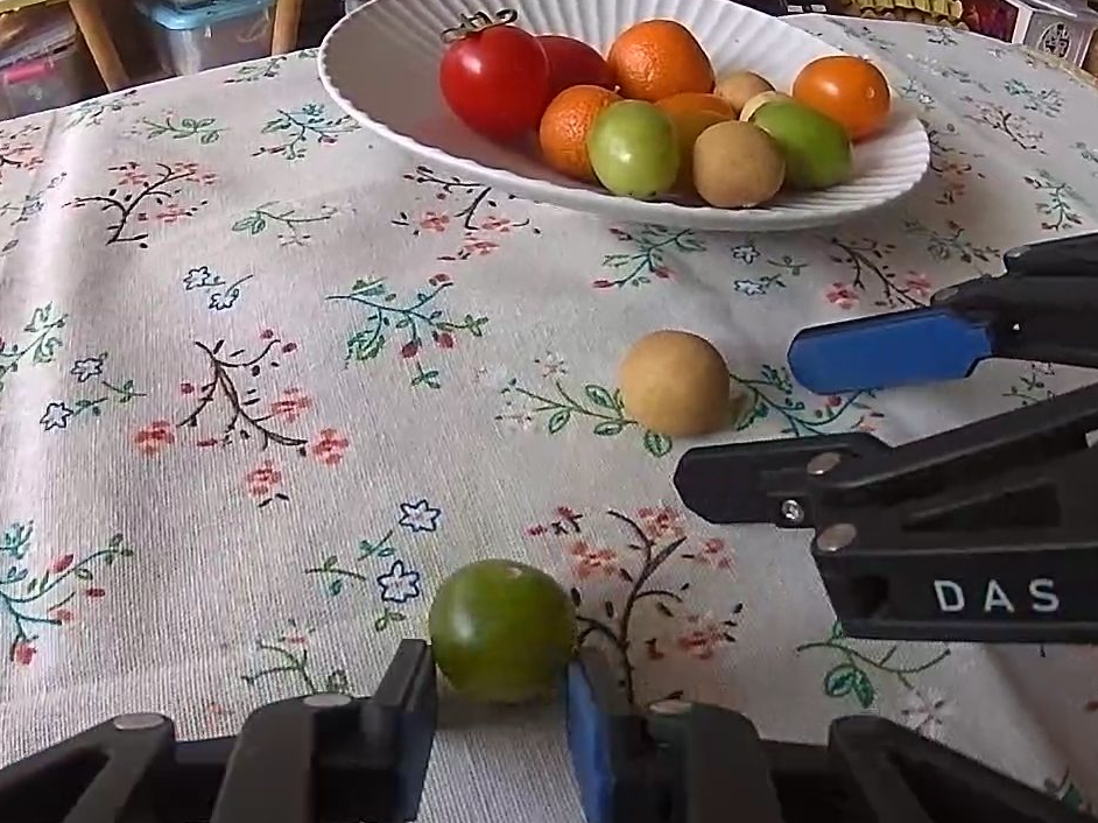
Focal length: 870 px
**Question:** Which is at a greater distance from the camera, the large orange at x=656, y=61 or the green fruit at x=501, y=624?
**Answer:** Looks like the large orange.

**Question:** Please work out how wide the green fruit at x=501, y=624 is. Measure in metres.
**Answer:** About 0.026 metres across.

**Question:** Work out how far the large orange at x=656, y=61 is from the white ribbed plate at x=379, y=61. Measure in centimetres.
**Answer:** Looks like 9.7 centimetres.

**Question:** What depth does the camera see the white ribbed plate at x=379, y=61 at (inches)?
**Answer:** Close to 11.0 inches.

